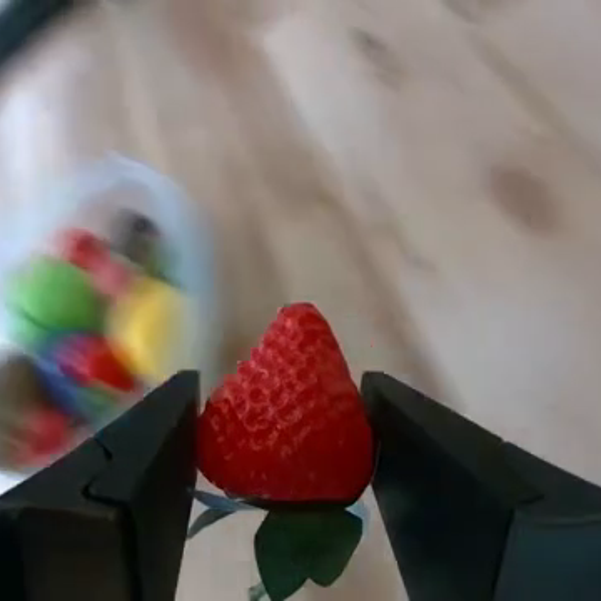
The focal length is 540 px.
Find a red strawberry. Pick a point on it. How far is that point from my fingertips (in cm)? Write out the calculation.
Where the fingertips would meet: pixel (291, 400), depth ≈ 11.0 cm
Red strawberry: pixel (282, 428), depth ≈ 8.7 cm
Forward = object depth - fingertip depth = 8.7 - 11.0 = -2.3 cm
Right of the fingertips ≈ -0.3 cm
Down from the fingertips ≈ 0.1 cm
Distance = √(forward² + right² + down²) = √((-2.3)² + (-0.3)² + 0.1²) = 2.3 cm
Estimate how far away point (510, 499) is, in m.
0.060
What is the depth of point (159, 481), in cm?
6.9
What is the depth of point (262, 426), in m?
0.088
